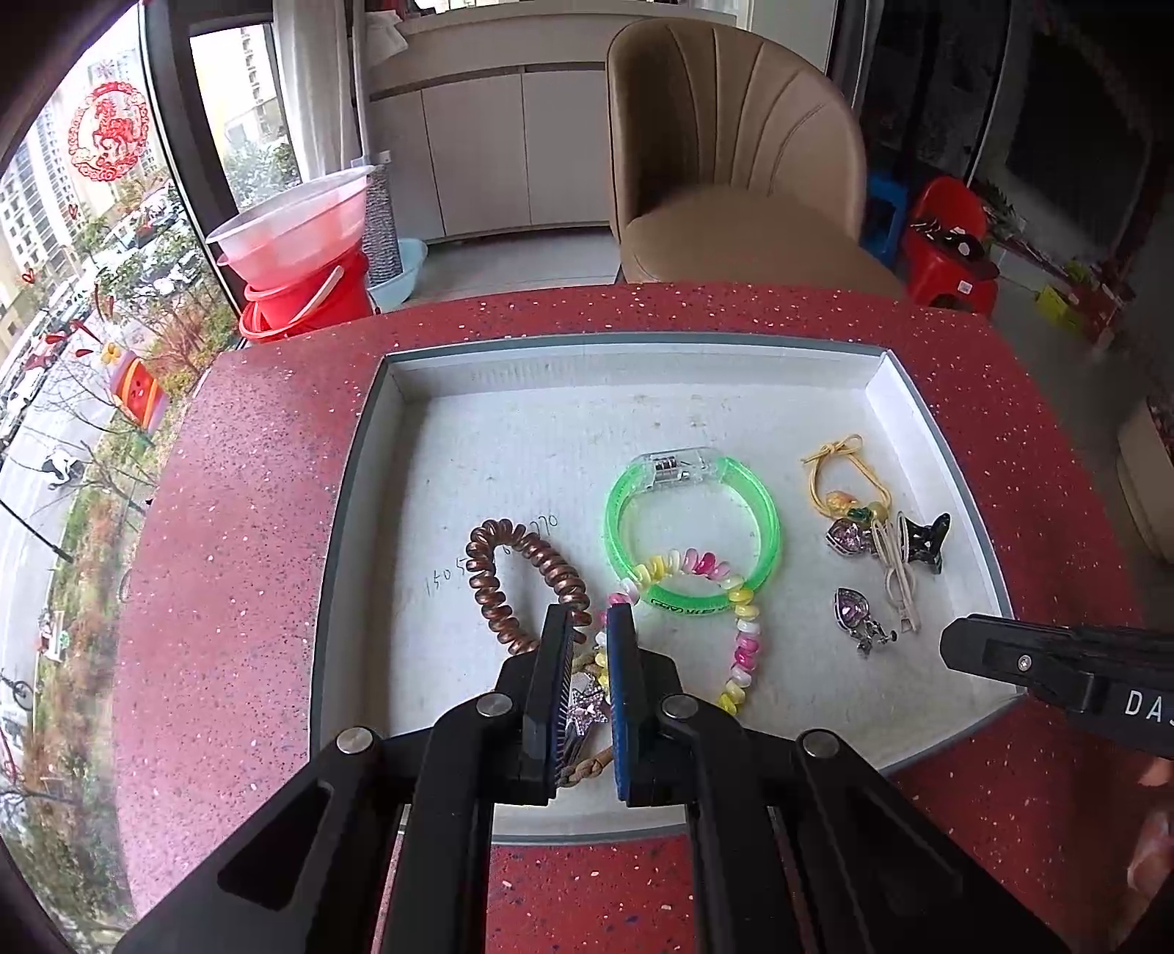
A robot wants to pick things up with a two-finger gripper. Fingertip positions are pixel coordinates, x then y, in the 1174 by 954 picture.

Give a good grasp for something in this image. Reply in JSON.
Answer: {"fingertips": [[451, 602], [594, 551]]}

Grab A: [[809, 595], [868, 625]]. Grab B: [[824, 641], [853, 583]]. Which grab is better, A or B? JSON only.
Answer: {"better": "B", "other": "finger_hits_object"}

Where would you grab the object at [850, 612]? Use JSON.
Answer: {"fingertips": [[837, 650], [871, 599]]}

